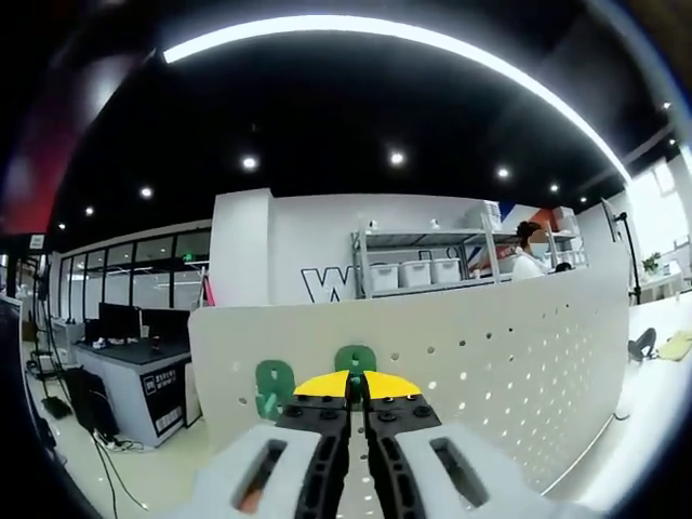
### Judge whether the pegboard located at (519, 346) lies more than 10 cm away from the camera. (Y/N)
Y

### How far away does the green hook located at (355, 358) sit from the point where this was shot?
about 13 cm

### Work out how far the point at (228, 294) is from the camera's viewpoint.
about 217 cm

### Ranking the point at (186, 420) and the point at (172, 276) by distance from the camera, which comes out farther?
the point at (172, 276)

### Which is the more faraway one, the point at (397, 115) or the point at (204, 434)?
the point at (397, 115)

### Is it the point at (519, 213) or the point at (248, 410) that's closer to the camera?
the point at (248, 410)

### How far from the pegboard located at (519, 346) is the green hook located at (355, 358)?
about 14 cm

